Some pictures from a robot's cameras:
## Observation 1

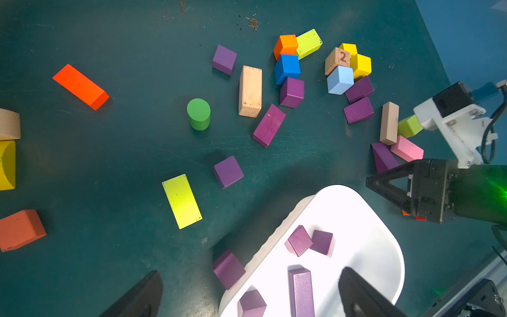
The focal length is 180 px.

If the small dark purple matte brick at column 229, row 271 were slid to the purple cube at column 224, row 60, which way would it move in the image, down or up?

up

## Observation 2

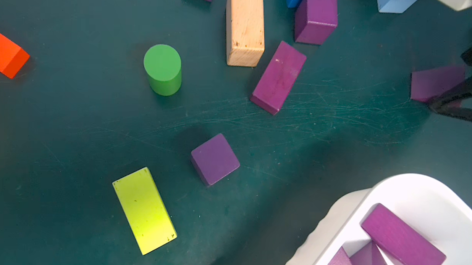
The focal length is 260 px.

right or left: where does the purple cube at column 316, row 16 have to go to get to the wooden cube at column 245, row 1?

left

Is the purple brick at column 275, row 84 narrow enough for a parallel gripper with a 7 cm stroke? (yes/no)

yes

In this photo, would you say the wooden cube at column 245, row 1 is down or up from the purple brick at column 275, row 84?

up

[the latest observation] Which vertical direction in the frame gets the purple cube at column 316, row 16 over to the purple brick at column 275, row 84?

down

